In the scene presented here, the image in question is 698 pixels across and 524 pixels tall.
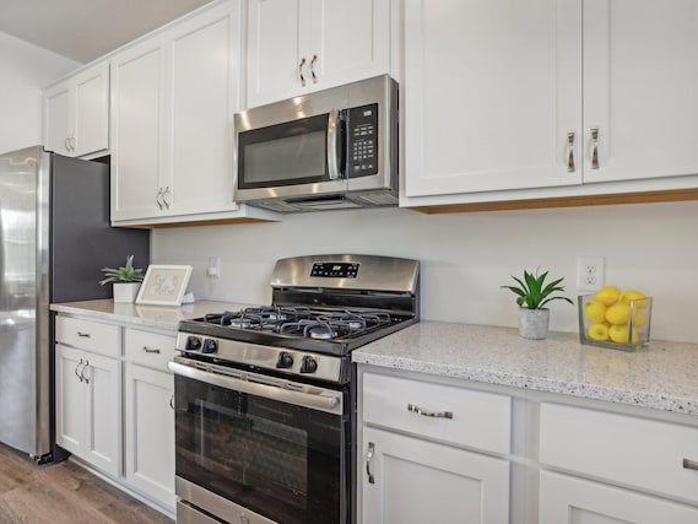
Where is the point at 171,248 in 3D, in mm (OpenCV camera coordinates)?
(-1191, -90, 2695)

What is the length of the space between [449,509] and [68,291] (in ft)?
7.41

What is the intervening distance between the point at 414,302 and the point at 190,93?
1.54 metres

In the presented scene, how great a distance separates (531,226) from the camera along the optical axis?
61.6 inches

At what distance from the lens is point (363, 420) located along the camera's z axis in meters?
1.21

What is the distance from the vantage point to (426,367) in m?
1.10

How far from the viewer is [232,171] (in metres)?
1.95

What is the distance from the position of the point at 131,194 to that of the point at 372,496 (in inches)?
81.9

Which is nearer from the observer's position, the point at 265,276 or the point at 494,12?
the point at 494,12

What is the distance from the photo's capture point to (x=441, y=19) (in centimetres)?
140

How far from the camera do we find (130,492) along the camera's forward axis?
1.96 metres

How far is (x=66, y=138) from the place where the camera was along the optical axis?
2.69 metres

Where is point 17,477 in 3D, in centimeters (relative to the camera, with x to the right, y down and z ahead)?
(-175, 114, 211)

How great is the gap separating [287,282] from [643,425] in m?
1.50

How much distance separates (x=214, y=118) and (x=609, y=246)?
179 cm

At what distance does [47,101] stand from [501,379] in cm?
345

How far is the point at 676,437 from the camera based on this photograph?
33.6 inches

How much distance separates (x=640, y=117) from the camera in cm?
113

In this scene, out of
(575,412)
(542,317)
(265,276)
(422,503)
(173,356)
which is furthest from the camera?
(265,276)

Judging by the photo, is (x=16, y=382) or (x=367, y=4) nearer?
(x=367, y=4)

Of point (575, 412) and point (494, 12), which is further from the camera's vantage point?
point (494, 12)

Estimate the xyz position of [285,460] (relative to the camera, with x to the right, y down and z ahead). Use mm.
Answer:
(-209, 648, 1322)

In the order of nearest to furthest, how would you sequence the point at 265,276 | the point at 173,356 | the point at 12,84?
the point at 173,356 < the point at 265,276 < the point at 12,84
